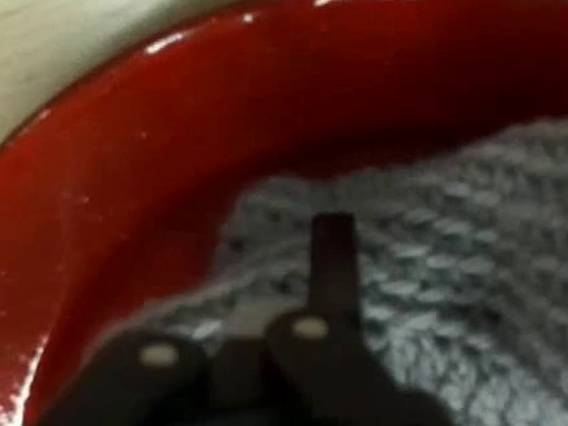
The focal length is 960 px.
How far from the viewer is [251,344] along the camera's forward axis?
12.9 cm

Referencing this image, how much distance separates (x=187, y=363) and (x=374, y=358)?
0.89 inches

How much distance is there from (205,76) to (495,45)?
0.062 m

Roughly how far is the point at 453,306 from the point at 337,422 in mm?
75

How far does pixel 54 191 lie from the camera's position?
0.217 meters

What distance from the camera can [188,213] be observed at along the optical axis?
8.75 inches

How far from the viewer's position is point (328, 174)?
0.215 meters

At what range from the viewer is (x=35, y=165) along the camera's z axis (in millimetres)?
214

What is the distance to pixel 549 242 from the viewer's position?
0.545 ft

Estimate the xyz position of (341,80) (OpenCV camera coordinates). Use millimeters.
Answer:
(12, -29, 206)

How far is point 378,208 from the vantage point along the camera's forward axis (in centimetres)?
18.0

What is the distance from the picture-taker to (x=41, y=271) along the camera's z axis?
0.740 feet

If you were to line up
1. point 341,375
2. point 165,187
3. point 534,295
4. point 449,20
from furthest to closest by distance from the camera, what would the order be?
point 165,187
point 449,20
point 534,295
point 341,375

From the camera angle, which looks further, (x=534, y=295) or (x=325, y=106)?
(x=325, y=106)

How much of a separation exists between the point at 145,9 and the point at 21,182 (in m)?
0.048

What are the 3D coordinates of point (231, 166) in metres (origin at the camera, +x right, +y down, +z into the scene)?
(-0.012, -0.011, 0.217)

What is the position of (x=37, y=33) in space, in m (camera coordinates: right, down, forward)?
(-0.056, -0.041, 0.221)

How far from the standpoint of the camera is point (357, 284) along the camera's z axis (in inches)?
5.46

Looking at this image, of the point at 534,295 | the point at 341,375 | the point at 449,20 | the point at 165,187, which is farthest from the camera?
the point at 165,187

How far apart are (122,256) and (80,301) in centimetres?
1.5

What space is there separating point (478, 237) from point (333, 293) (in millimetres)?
45

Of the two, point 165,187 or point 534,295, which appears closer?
point 534,295
